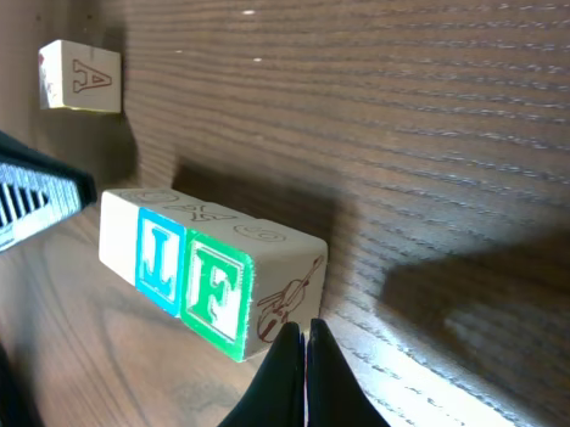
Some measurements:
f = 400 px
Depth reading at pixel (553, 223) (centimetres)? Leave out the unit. 7.8
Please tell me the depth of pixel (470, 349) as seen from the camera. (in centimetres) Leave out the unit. 9.1
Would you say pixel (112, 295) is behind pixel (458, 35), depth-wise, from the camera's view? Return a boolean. True
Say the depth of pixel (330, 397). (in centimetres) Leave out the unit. 6.0
